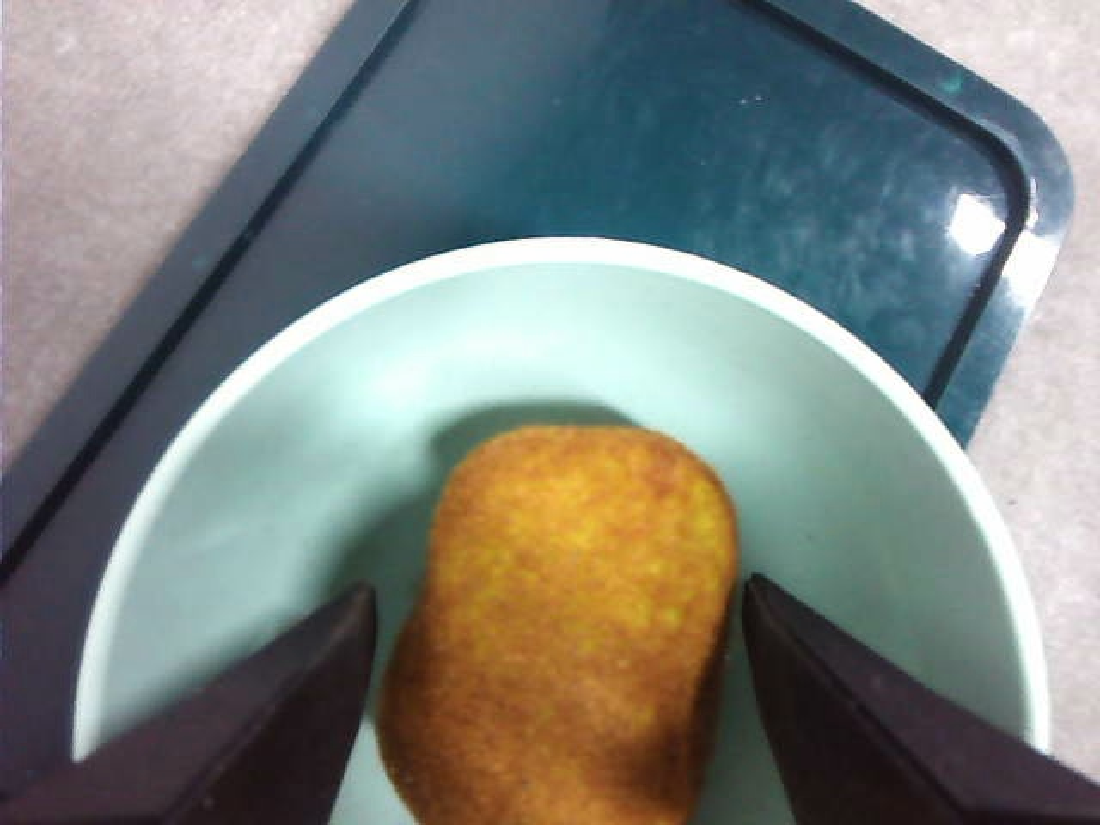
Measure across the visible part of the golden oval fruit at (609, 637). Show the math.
Physical span ≈ 4.8 cm
Edge pixels: (414, 607), (723, 655)
Span in pixels = √((723 - 414)² + (655 - 607)²) = 313 px
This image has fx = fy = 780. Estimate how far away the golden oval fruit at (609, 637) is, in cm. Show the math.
Distance = focal length × physical span / span in pixels = 780 × 4.8 / 313 = 12.0 cm
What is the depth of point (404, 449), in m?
0.144
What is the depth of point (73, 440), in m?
0.153
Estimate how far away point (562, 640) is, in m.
0.112
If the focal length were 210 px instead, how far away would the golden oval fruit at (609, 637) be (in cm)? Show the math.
Distance = focal length × physical span / span in pixels = 210 × 4.8 / 313 = 3.2 cm
